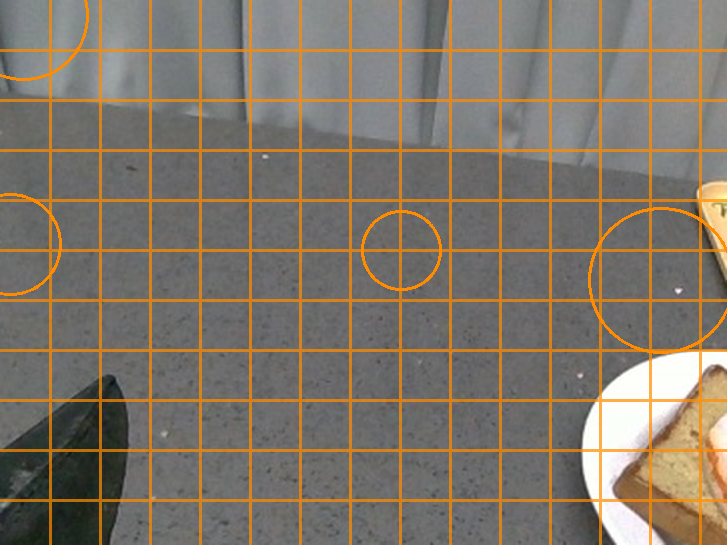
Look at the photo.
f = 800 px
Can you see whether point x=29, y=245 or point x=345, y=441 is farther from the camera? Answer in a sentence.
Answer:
I'd go with point x=29, y=245.
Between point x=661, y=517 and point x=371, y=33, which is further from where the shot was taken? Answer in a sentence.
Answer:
Point x=371, y=33 sits farther back.
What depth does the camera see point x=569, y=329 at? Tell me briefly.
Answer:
Depth: 21.1 inches.
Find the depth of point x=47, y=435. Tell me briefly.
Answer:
3.3 inches or so.
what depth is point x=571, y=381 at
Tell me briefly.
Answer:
Estimated at 19.3 inches.
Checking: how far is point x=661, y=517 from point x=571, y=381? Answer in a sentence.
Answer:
It comes to 4.9 inches.
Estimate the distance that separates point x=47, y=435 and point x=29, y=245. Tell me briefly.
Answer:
approx 22.0 inches
